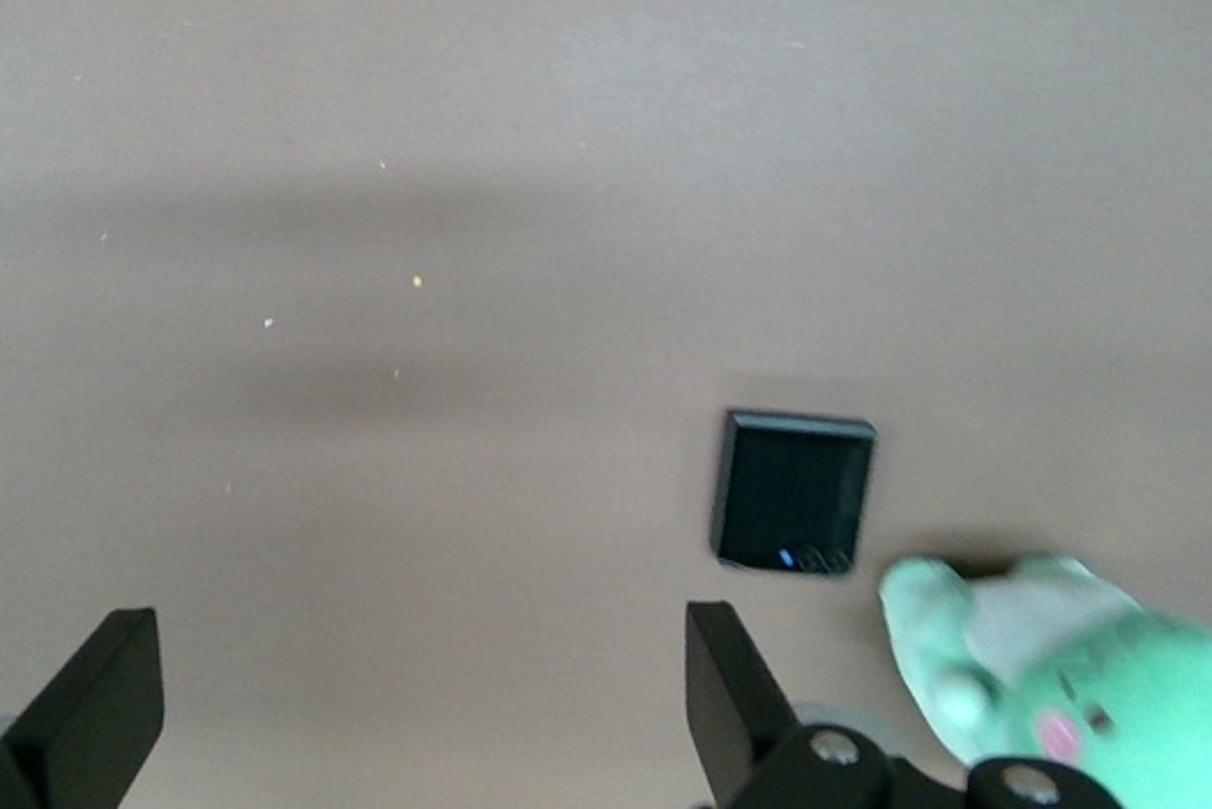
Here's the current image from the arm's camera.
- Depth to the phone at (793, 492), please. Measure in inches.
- Looks like 17.9 inches.
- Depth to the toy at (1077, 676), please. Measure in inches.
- Looks like 12.9 inches.
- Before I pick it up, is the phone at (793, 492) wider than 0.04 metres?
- yes
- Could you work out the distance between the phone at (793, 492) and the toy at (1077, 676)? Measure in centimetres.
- Estimated: 14.6 centimetres.
